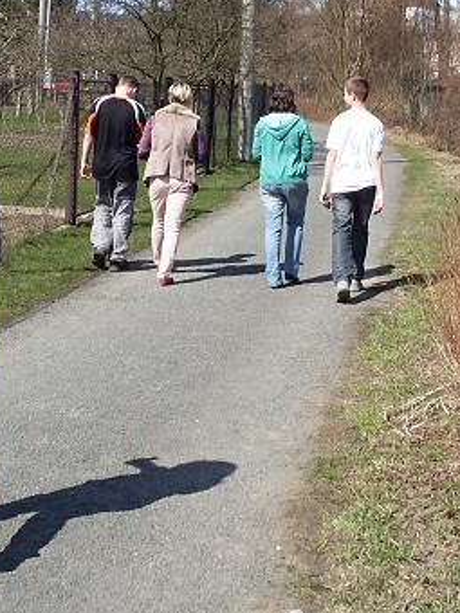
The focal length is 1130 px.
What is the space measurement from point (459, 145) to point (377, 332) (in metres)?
29.2

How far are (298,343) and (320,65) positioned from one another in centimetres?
4826

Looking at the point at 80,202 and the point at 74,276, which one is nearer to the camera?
the point at 74,276

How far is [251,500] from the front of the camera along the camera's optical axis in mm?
5020

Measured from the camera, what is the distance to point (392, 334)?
8.19 metres

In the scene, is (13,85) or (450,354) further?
(13,85)

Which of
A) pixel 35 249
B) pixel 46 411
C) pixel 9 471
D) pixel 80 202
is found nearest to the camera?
pixel 9 471

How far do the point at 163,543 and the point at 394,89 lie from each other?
1964 inches

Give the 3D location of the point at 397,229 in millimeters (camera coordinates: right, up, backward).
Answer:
(2161, 991, -14619)

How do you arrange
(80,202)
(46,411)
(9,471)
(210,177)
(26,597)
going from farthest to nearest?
(210,177) → (80,202) → (46,411) → (9,471) → (26,597)

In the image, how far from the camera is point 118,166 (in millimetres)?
10324

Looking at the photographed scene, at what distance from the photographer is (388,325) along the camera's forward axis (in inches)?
338

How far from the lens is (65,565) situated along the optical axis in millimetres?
4288

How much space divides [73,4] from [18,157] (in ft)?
52.4

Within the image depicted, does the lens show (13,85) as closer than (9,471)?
No

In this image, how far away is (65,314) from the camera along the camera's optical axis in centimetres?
884

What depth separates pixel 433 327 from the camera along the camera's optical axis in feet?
23.0

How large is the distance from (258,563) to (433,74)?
4687 centimetres

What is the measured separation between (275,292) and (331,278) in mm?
969

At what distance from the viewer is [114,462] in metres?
5.44

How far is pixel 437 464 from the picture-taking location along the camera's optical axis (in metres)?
5.29

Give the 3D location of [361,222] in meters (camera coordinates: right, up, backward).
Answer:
(1.11, 0.71, -9.56)

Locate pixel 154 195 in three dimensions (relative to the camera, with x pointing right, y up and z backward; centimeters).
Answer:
(-68, 100, -1013)
